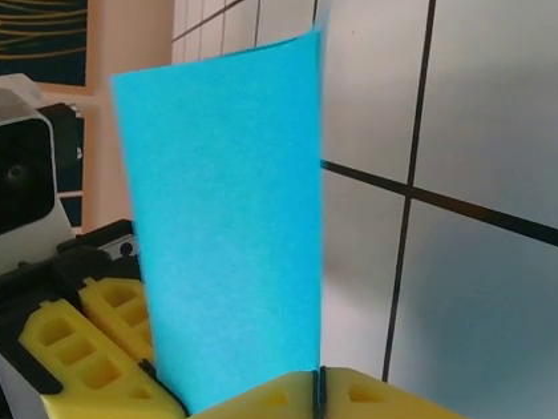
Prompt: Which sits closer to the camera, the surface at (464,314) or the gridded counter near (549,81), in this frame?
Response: gridded counter near (549,81)

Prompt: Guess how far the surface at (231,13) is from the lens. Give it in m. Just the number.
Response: 0.412

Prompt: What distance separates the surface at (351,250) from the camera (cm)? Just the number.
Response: 21.6

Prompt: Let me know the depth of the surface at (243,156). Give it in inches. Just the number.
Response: 3.8

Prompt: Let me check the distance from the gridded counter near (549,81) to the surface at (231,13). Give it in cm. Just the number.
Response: 33.1

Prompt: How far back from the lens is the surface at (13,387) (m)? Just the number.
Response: 0.164

